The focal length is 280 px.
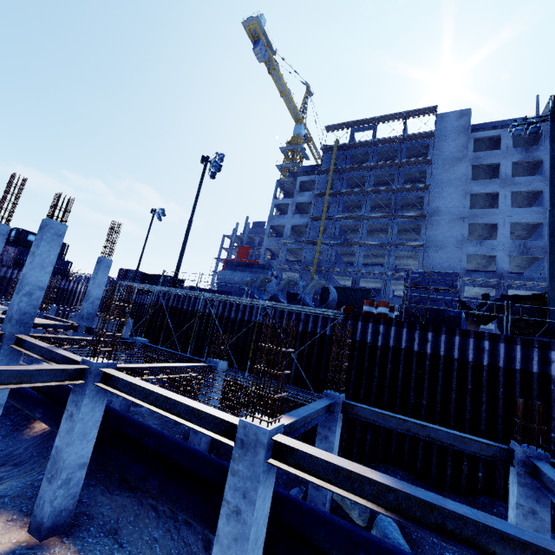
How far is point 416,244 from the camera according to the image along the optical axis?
3434cm

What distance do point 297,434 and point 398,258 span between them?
1549 inches

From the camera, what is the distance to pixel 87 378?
22.6 ft

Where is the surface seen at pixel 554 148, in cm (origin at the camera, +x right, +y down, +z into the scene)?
(1249, -580, 1251)

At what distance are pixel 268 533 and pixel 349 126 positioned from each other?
4987 centimetres

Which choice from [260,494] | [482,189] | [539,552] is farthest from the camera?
[482,189]

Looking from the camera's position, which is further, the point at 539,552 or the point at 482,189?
the point at 482,189

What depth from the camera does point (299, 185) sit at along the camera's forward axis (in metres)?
46.8

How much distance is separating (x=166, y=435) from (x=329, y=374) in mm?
5471

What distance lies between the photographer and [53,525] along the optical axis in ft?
20.9

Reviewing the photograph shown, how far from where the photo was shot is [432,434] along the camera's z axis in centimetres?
785

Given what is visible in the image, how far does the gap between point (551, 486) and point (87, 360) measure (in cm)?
1081

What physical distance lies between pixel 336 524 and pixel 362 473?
10.6ft

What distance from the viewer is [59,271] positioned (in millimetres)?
38125

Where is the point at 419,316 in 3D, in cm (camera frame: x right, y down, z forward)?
(674, 183, 1319)

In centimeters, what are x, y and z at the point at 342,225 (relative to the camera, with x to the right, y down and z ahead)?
(927, -743, 3928)

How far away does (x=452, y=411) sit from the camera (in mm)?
11086

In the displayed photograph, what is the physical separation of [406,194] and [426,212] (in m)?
3.68

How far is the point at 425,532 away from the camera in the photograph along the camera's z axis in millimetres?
3508

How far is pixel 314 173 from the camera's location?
51812mm

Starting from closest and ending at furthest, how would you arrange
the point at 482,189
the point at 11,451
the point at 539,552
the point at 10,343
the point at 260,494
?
the point at 539,552, the point at 260,494, the point at 10,343, the point at 11,451, the point at 482,189

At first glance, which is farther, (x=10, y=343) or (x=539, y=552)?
(x=10, y=343)

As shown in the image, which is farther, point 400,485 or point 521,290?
point 521,290
